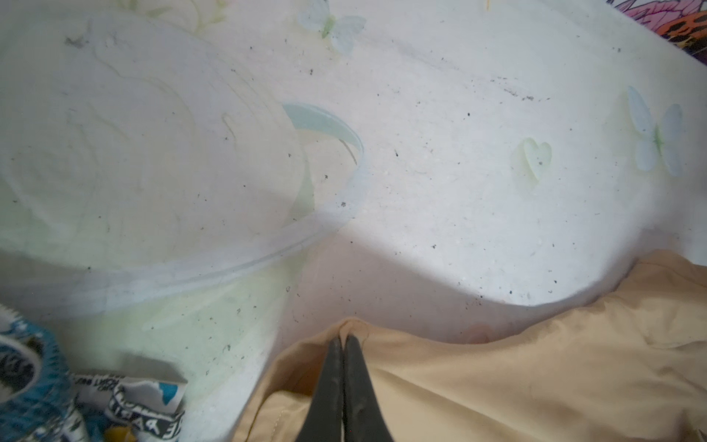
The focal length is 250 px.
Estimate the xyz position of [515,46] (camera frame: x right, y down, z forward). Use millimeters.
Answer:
(146, -133, 212)

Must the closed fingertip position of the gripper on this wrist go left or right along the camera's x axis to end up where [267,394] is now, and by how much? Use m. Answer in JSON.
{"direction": "left", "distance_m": 0.042}

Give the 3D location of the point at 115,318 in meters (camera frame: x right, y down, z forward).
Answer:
(-0.111, 0.048, 0.120)

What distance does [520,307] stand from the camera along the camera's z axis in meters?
0.20

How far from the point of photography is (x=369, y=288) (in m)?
0.16

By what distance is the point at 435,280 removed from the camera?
0.18m

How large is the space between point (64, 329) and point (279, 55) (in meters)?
0.17

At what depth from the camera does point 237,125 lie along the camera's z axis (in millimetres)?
141

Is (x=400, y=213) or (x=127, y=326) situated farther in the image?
(x=400, y=213)

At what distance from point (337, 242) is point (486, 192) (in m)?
0.13

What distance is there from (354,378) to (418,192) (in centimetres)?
12.8

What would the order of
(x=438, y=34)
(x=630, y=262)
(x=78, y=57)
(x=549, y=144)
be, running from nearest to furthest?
(x=78, y=57)
(x=438, y=34)
(x=549, y=144)
(x=630, y=262)

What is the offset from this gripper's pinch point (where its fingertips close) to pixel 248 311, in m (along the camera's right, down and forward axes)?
(-0.053, 0.000, 0.044)

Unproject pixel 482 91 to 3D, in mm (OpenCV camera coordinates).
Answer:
(110, -91, 198)

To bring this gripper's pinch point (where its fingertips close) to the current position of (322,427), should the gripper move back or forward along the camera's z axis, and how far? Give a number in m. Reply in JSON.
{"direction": "back", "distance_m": 0.039}

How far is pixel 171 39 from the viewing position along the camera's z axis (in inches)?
5.25

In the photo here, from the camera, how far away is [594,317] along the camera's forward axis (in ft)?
0.69

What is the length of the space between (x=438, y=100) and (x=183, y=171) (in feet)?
0.57

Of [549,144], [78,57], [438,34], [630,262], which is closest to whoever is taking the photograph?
[78,57]

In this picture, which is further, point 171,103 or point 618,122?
point 618,122

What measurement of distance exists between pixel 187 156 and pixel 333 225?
8.7 centimetres

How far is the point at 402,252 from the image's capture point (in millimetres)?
169

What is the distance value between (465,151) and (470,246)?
2.67 inches

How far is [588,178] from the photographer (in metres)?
0.23

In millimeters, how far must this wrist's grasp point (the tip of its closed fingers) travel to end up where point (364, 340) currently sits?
63

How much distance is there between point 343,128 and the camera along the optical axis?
161 mm

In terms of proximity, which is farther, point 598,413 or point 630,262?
point 630,262
